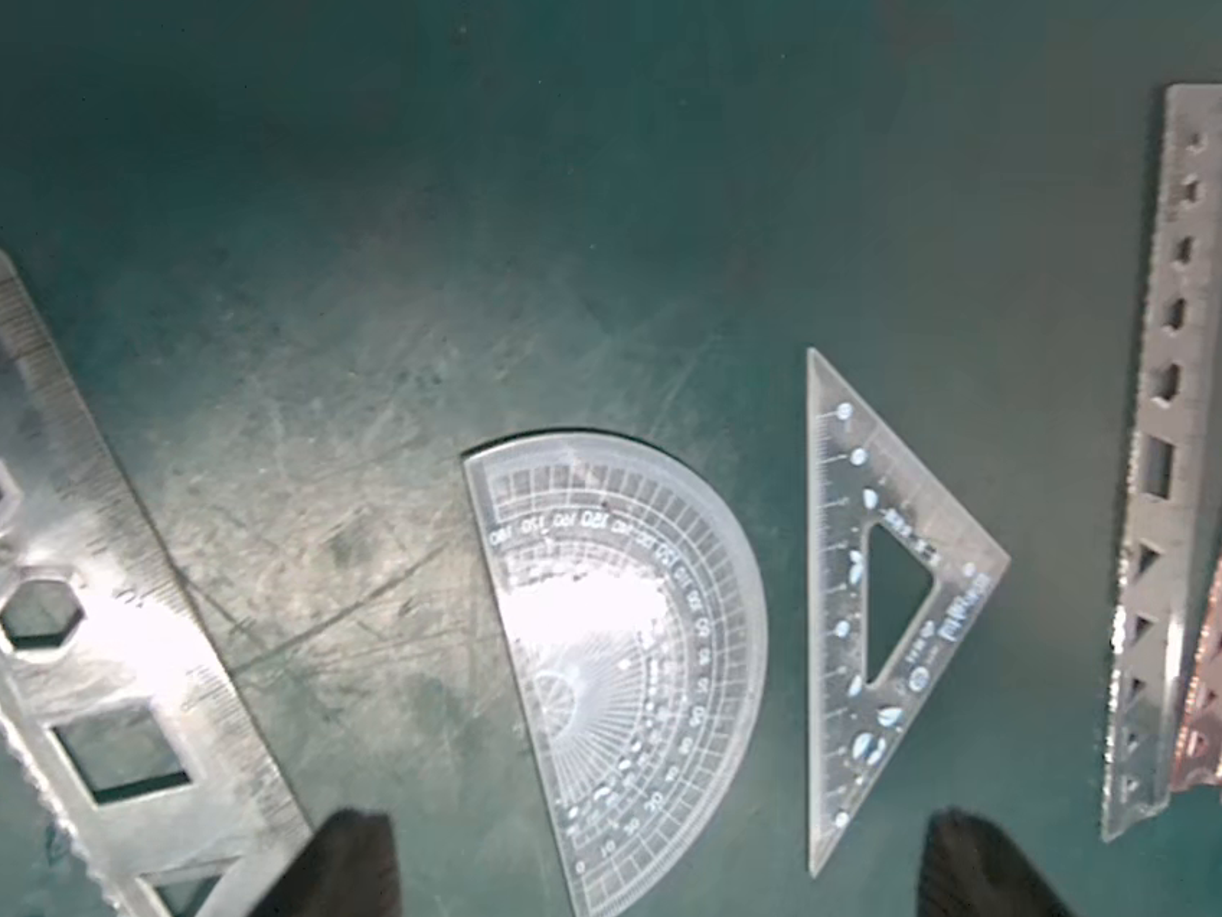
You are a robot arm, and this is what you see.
estimated width of the protractor = 5.6 cm
the wide stencil ruler range from camera = 14.7 cm
